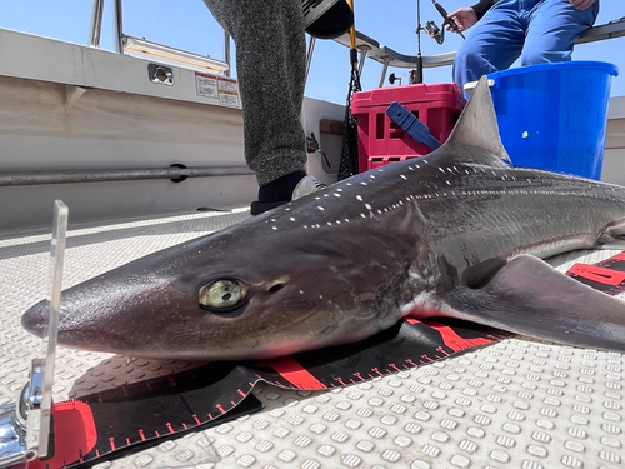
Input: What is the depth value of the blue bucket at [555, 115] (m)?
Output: 1.390 m
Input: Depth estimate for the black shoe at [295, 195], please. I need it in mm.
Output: 1125 mm
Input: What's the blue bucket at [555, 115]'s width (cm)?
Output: 31.5 cm
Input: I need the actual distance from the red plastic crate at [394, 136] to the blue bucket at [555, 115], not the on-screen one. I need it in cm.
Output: 40.7 cm
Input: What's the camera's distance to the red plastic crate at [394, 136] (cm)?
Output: 159.5 cm
